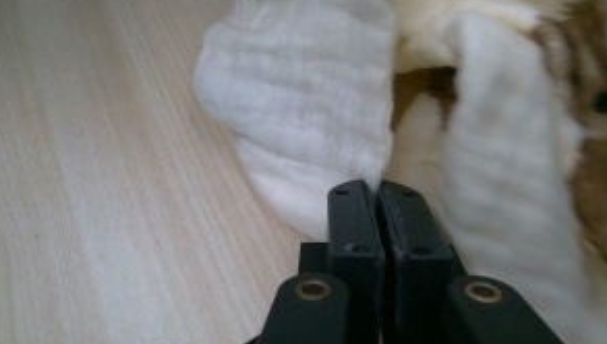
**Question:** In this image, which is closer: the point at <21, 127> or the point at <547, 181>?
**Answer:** the point at <547, 181>

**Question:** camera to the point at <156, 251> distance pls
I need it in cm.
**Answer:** 12.6 centimeters

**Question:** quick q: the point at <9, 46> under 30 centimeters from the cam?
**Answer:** yes

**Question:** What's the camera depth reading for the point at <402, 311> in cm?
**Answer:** 7.1 centimeters

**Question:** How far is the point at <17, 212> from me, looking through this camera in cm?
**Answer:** 13.9 centimeters

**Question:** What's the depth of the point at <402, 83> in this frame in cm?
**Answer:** 11.2 centimeters

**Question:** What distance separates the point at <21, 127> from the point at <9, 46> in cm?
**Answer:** 4.2 centimeters

